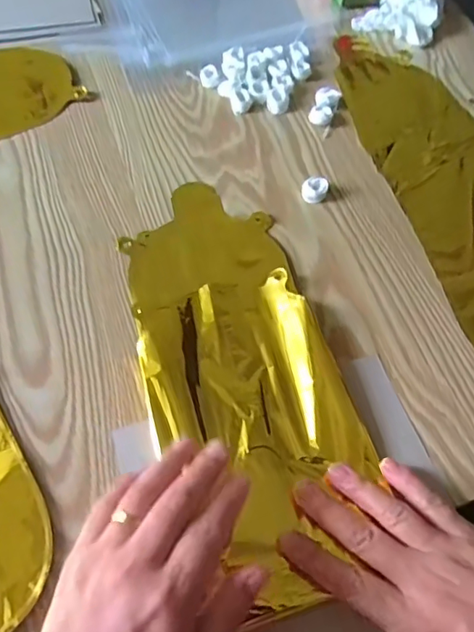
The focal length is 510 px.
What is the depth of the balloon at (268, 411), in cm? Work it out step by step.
Edges: (146, 231), (315, 603)
Physical size: about 28.4 cm
Size in pixels = sqrt((315 - 146)^2 + (603 - 231)^2) = 409 px
Depth = focal length * physical size / size in pixels = 510 * 28.4 / 409 = 35.4 cm
